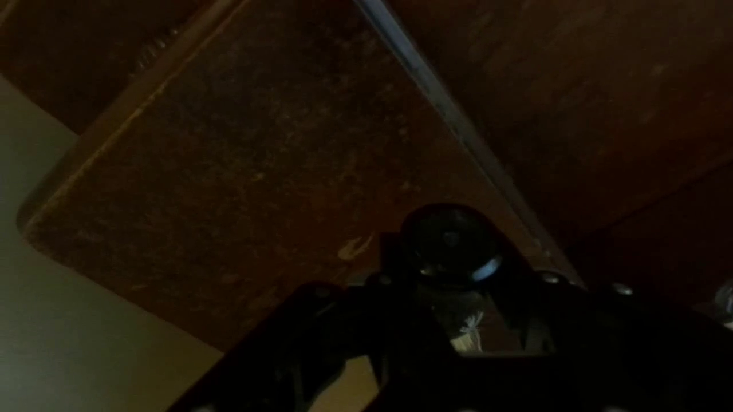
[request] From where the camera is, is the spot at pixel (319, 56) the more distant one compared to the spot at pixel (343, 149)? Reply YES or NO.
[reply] NO
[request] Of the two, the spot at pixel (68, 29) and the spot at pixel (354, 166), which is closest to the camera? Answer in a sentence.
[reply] The spot at pixel (354, 166) is closer to the camera.
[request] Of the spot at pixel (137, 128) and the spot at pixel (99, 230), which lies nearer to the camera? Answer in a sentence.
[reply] The closer one is the spot at pixel (137, 128).
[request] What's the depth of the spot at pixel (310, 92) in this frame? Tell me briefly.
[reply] Estimated at 7.6 inches.
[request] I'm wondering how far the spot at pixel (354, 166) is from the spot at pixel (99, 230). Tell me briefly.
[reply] roughly 5.8 inches
